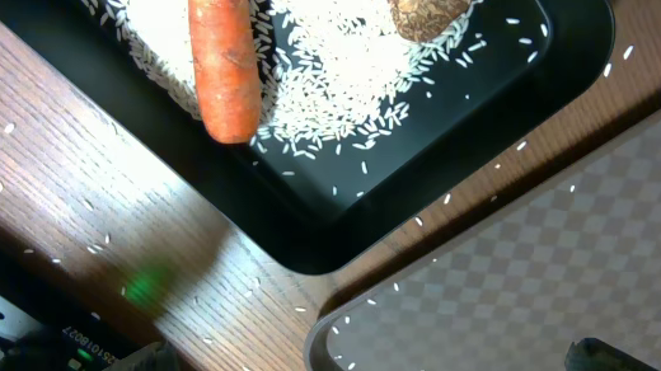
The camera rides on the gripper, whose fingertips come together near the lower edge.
To center the gripper on the orange carrot, go left or right? left
Relative to my fingertips, how far to the side is the black tray seen at (313, 229)? I need it in millimeters. Just the number. Count left as positive. 35
Compute the distance along the gripper's forward axis from the finger tips to the black tray seen at (313, 229). I need it in millimeters. Just the number. 143
What distance along the pointing axis separates the jaws from the orange carrot? I need it in millimeters. Just the number. 118
In the image seen by the wrist camera, must the arm shift upward or downward to aim at the orange carrot? up
